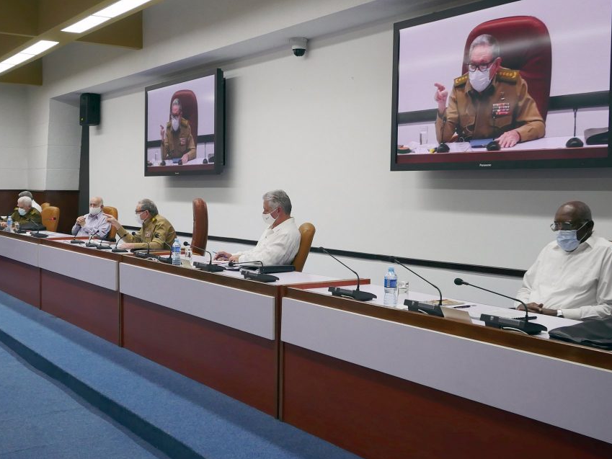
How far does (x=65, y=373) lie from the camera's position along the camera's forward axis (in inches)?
148

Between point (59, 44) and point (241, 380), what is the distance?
560cm

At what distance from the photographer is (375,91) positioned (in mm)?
5232

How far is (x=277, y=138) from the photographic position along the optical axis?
6.32m

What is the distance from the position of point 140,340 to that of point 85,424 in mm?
1002

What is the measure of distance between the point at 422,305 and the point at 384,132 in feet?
9.61

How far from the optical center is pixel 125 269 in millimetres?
4275

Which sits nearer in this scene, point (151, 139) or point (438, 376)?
point (438, 376)

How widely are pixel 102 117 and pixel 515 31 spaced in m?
7.11

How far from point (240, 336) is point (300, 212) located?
9.66 ft

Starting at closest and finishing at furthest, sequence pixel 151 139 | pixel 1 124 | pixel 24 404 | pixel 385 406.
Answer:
pixel 385 406
pixel 24 404
pixel 151 139
pixel 1 124

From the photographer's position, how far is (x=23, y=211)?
795 centimetres

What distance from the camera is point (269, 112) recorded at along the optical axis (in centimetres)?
640

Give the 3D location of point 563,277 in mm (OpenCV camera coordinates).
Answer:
(1212, 227, 3056)

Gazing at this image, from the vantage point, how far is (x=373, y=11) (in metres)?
4.99

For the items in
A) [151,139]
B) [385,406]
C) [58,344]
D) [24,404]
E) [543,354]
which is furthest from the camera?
[151,139]

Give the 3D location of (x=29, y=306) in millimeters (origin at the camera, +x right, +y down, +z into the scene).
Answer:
(-2470, 690, 5903)

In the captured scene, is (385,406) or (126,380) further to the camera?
(126,380)

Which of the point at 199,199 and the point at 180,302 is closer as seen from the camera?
the point at 180,302

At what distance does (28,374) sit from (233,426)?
1.82m

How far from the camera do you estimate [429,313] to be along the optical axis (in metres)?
2.37

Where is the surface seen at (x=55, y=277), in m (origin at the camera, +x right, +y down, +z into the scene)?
(-2.07, 0.40, 5.45)

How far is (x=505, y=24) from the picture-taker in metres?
4.03
